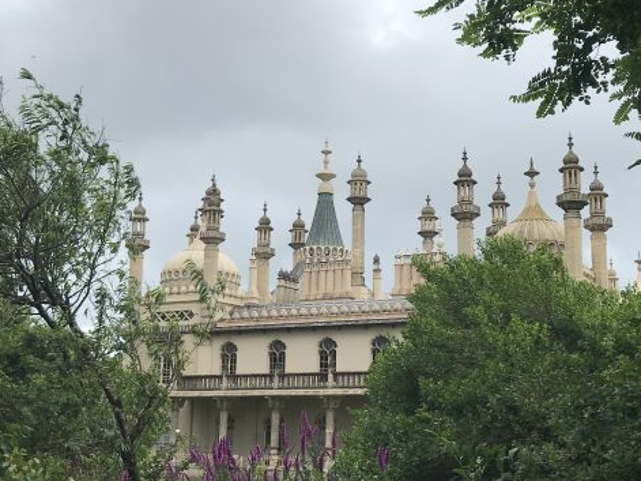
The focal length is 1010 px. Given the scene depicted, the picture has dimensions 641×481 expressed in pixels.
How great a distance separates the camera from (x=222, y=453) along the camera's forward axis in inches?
395

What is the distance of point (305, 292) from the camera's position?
54114mm

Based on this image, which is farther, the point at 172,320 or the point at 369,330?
the point at 369,330

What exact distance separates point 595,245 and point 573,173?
3.48m

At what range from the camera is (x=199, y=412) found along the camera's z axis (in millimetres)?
41239

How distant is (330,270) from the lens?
53.9 m

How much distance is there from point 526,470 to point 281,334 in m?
30.2

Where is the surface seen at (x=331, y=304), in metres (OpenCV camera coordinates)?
(0.44, 2.52, 39.79)

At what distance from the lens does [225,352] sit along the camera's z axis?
41810mm

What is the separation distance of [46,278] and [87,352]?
3.12 ft

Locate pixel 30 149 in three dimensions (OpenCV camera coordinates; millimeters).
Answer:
(-3218, -1015, 11456)

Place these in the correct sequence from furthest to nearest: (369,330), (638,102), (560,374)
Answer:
(369,330) > (560,374) > (638,102)

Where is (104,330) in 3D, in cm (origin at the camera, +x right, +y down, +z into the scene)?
(-235, 98, 1115)

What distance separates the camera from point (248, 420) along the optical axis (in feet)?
134

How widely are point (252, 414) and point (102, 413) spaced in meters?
30.1

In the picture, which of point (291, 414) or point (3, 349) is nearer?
point (3, 349)

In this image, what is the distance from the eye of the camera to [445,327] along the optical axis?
22.1m

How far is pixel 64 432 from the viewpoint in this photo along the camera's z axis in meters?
16.1

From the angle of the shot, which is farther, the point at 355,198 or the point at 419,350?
the point at 355,198

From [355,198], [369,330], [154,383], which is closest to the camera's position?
[154,383]

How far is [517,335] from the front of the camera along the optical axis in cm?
1953

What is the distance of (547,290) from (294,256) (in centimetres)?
4129

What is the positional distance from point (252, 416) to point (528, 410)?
81.1ft
